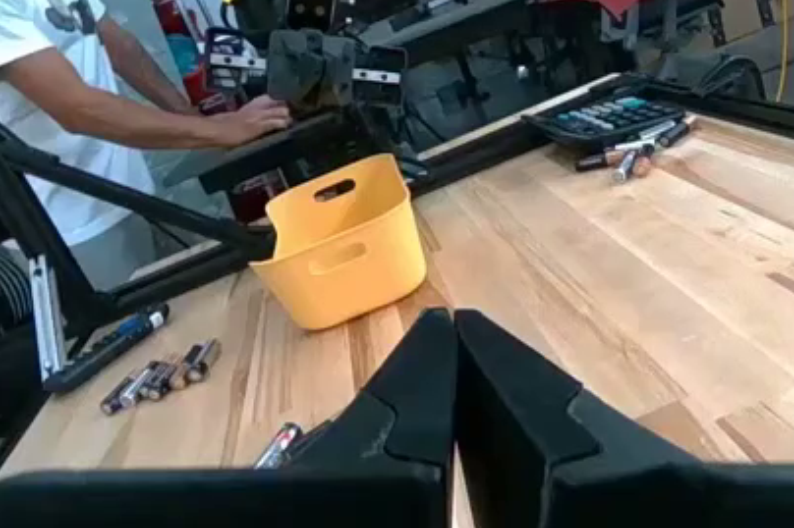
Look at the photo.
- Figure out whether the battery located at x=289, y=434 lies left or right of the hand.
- left
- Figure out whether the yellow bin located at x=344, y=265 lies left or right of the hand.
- left
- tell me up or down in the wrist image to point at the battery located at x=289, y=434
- down
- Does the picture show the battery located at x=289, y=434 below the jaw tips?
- yes
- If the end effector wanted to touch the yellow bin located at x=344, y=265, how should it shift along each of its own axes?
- 5.6 cm left / 15.3 cm down / 37.1 cm forward
